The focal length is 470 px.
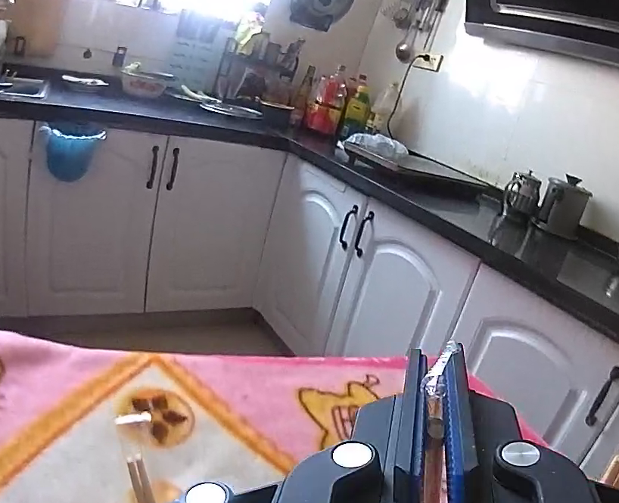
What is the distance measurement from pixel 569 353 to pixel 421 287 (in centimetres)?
38.8

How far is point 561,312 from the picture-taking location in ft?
2.459

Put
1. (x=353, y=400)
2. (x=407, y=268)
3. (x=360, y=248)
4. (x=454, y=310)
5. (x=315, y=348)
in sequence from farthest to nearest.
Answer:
1. (x=315, y=348)
2. (x=360, y=248)
3. (x=407, y=268)
4. (x=454, y=310)
5. (x=353, y=400)

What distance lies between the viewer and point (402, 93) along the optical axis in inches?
73.11

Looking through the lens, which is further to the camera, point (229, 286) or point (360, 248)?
point (229, 286)

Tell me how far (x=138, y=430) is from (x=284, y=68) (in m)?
1.686

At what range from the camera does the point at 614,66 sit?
1113 millimetres

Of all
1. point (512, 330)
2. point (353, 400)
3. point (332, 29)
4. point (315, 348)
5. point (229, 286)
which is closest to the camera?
point (353, 400)

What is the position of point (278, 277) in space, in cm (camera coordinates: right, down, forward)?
(-10.7, 8.5, 157.9)

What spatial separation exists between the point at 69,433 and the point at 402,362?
50.0cm

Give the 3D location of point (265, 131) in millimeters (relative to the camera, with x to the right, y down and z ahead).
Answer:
(-151, -384, 1480)

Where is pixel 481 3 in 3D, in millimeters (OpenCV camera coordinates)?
(562, -891, 1406)

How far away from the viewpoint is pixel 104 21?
59.24 inches

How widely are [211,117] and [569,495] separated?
1.504 meters

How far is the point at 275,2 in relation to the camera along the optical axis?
1.777 metres

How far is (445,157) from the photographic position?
5.481ft

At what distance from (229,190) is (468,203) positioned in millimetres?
738

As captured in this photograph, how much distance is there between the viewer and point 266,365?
0.625 m

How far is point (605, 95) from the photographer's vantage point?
3.761ft

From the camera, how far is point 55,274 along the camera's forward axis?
4.191 ft

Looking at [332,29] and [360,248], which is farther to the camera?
[332,29]

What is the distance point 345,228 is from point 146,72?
967 mm

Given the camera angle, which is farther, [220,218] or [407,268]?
[220,218]
